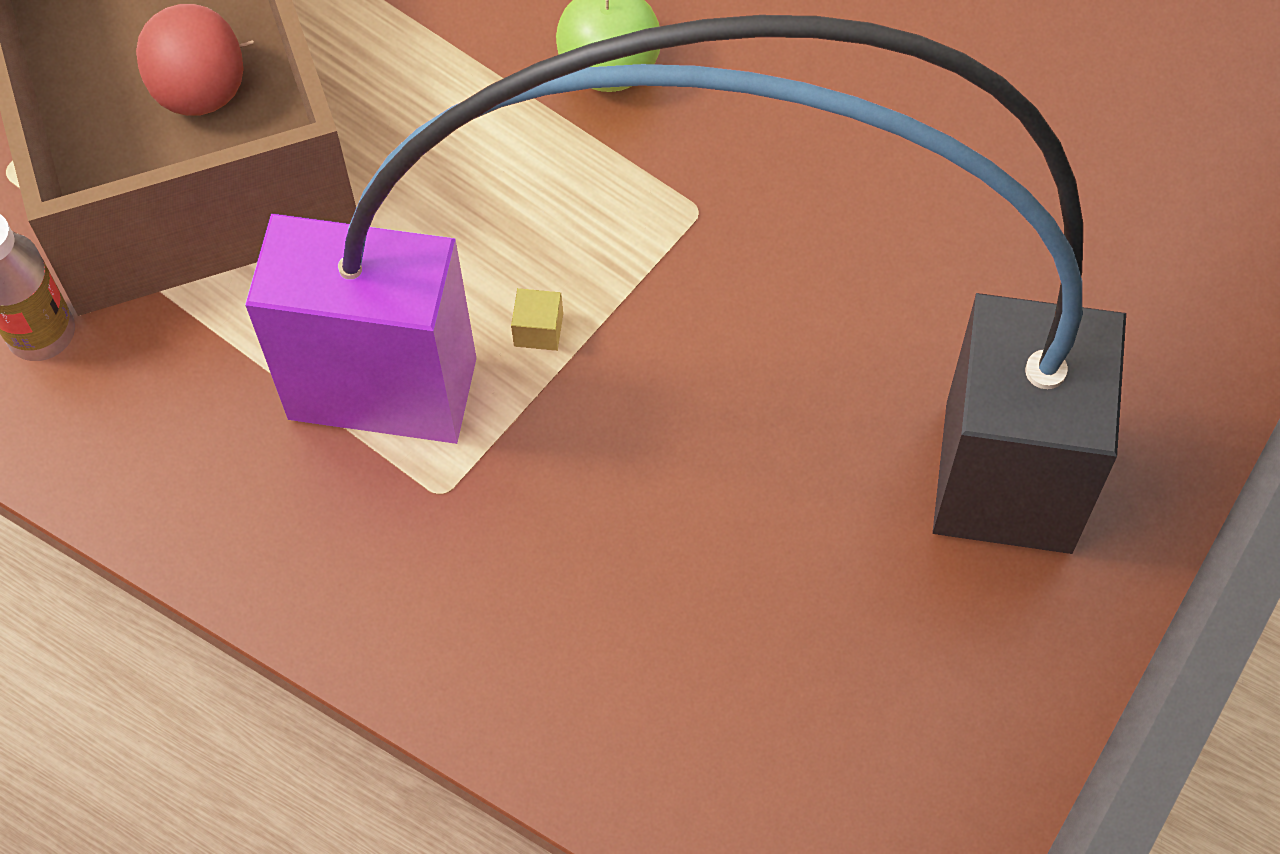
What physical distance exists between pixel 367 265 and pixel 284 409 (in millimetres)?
157

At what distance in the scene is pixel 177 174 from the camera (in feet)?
4.207

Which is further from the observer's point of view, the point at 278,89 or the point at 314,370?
the point at 278,89

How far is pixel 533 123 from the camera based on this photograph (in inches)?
56.74

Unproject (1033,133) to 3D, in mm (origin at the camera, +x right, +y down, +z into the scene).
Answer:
(201, -150, 1035)

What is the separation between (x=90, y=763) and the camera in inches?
73.89

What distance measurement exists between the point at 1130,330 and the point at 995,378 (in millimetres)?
223

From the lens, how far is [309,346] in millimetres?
1236

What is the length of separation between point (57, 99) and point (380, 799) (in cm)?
72.7

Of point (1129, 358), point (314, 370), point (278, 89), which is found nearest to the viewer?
point (314, 370)

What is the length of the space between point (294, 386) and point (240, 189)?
0.136 metres

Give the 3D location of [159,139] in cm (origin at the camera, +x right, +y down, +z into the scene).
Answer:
(-34.0, -20.3, 143.5)

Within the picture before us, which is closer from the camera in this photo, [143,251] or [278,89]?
[143,251]

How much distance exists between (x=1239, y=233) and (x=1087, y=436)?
12.31 inches

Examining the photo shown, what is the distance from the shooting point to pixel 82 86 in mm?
1456

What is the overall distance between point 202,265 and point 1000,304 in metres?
0.539

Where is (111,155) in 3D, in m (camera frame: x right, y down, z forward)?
(-0.372, -0.191, 1.430)

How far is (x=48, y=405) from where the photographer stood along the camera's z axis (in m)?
1.347

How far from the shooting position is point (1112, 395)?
46.24 inches

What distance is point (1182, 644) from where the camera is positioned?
2.953ft

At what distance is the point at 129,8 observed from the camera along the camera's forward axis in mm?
1487

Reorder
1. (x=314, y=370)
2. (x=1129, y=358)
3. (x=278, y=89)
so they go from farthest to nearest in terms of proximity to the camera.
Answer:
(x=278, y=89), (x=1129, y=358), (x=314, y=370)

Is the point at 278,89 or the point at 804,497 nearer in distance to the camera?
the point at 804,497
